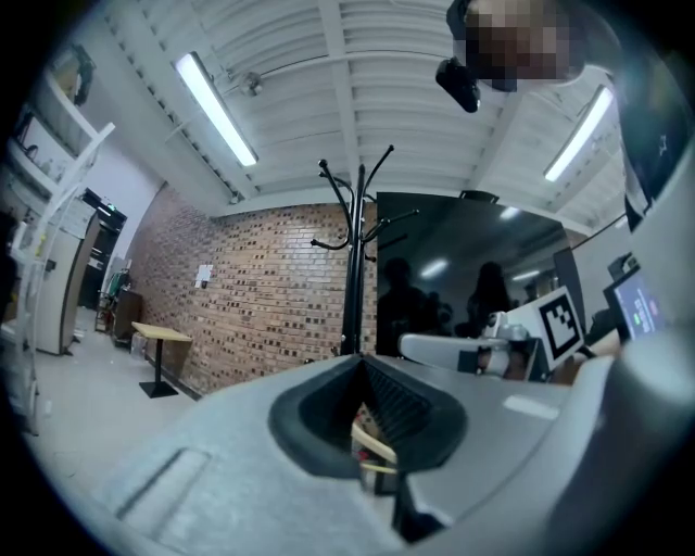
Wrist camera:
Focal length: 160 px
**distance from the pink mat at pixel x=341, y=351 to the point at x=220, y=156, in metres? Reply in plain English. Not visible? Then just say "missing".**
missing

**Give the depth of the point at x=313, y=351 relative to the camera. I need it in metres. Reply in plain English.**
1.22 m.

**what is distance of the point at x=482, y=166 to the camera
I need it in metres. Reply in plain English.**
Looks like 1.26 m.

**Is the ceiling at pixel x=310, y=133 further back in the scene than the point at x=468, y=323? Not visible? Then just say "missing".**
yep

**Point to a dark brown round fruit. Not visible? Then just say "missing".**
missing

